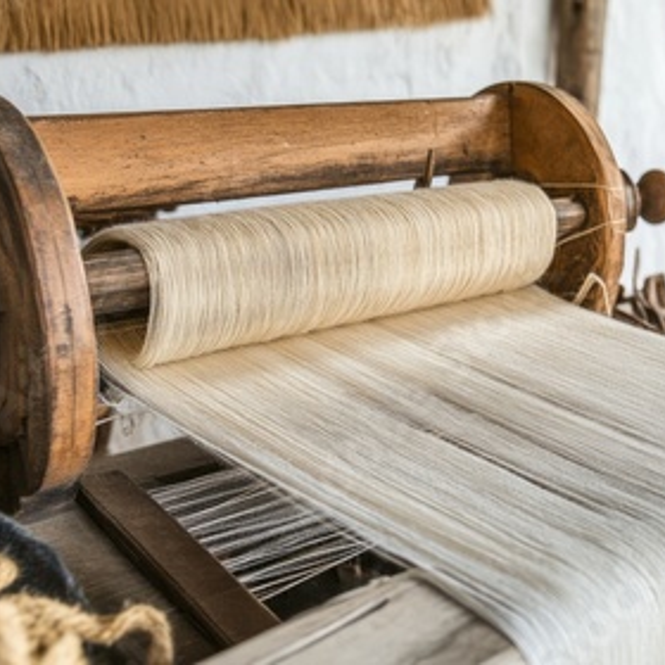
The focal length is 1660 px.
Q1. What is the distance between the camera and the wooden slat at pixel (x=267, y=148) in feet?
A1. 4.5 ft

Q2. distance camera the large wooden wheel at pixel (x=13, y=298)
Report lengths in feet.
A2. 3.8 ft

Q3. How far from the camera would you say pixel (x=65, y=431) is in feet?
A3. 3.8 ft

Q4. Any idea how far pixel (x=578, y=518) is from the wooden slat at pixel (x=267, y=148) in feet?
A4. 1.5 ft

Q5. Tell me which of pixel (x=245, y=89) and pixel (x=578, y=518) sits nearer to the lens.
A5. pixel (x=578, y=518)

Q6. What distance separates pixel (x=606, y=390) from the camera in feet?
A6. 4.3 ft

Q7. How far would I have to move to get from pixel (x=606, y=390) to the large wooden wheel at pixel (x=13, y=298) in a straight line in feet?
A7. 1.5 ft

